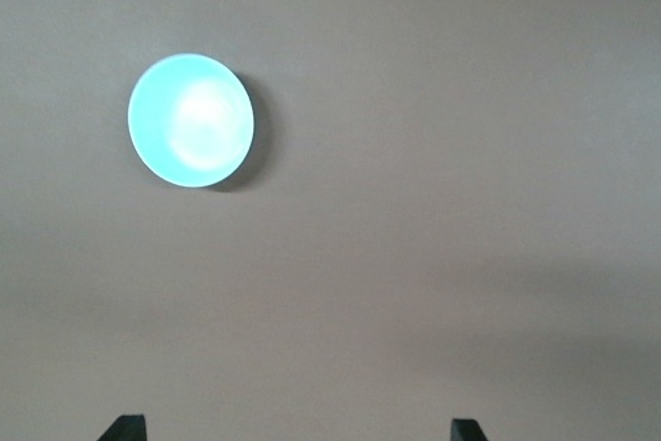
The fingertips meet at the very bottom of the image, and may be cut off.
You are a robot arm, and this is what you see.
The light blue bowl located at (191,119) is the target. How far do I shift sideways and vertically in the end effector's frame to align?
left by 13.2 centimetres and up by 14.1 centimetres
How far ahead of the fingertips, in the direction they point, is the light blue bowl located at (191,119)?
37.1 centimetres
